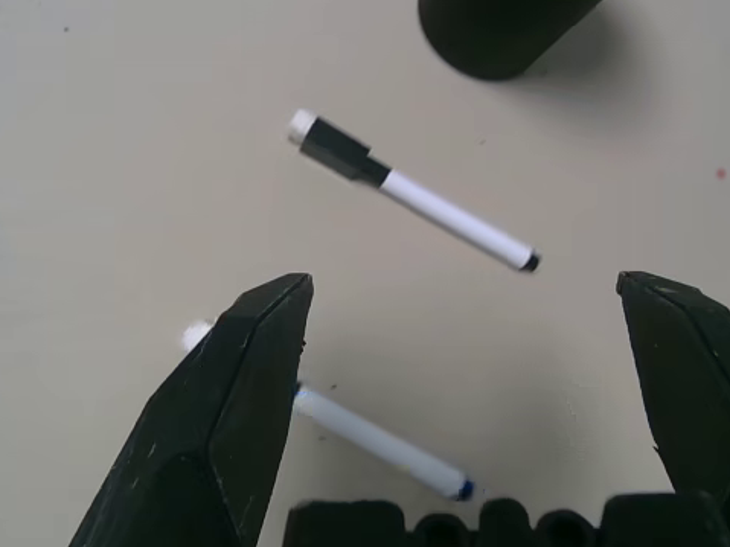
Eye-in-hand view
The surface at [186, 78] is at a depth of 0.217 m.
Of the surface at [366, 258] and the surface at [230, 371], the one with the larger depth is the surface at [366, 258].
Depth comparison of the surface at [441, 40] and the surface at [182, 241]: the farther is the surface at [441, 40].
The depth of the surface at [692, 375] is 0.091 m.
The image puts the surface at [409, 89] at a depth of 0.241 m.
